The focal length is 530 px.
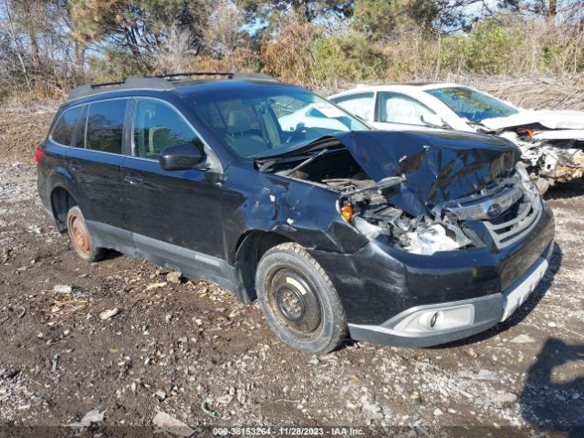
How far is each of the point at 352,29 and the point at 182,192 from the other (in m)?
14.0

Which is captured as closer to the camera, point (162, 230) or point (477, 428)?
point (477, 428)

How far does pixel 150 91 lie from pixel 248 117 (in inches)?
36.1

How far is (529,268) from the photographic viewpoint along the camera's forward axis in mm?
3578

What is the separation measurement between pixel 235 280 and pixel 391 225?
1.32 metres

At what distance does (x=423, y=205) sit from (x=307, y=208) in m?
0.72

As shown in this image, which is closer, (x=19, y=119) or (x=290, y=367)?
(x=290, y=367)

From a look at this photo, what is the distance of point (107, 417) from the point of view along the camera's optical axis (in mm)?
3107

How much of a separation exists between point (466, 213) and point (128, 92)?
123 inches

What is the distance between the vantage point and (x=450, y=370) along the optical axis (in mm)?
3355

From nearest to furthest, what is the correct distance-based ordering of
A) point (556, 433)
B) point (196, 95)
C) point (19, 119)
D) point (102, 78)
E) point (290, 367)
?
1. point (556, 433)
2. point (290, 367)
3. point (196, 95)
4. point (19, 119)
5. point (102, 78)

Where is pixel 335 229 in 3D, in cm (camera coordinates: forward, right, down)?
(314, 26, 6)

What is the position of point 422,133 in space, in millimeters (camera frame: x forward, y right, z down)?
(4094, 1013, -660)

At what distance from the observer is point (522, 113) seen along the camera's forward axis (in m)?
6.93

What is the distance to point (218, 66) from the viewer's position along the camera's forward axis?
19141 millimetres

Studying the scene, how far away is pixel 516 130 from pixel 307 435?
5.22m

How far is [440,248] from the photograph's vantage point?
3096 millimetres

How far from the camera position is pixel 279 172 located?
3.63m

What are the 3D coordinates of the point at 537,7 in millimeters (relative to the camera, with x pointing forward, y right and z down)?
(14859, 6878, -5930)

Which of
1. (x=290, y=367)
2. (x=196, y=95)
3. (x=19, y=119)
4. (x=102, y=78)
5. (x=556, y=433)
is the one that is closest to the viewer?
(x=556, y=433)

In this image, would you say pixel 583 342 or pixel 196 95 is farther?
pixel 196 95

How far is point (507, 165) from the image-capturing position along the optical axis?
402cm

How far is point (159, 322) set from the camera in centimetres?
421
